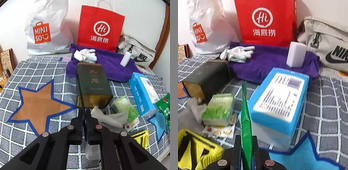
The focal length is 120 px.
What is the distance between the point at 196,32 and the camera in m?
0.466

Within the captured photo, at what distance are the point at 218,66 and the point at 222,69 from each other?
0.051 ft

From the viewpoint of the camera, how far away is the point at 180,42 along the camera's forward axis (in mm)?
810

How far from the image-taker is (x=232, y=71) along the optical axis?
346mm

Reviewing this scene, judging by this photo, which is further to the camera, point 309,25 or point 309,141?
point 309,25

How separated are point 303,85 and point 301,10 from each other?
41.9cm

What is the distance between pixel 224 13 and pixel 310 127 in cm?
66.9

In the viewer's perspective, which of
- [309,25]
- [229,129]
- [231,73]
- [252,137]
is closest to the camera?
[252,137]

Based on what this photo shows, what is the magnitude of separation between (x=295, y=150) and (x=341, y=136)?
9.8 cm

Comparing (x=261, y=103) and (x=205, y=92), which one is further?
(x=205, y=92)

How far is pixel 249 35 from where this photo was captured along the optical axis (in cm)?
50.0

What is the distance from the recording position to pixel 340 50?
1.185 ft

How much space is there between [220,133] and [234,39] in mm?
447

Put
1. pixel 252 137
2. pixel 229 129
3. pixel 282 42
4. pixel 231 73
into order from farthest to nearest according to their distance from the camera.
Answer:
pixel 282 42
pixel 231 73
pixel 229 129
pixel 252 137

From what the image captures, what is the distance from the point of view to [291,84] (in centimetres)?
23.5

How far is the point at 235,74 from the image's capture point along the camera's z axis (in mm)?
346

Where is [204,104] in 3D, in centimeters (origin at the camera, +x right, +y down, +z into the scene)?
(-12.3, 3.9, 23.3)

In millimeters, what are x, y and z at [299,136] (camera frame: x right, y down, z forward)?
(72, 92, 205)

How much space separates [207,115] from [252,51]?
0.322 metres

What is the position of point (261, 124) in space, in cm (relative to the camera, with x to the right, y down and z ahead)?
(-0.1, 5.6, 16.7)

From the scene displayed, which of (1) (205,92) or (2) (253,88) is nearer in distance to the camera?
(1) (205,92)

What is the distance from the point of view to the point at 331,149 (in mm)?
167

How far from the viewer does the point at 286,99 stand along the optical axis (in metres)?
0.203
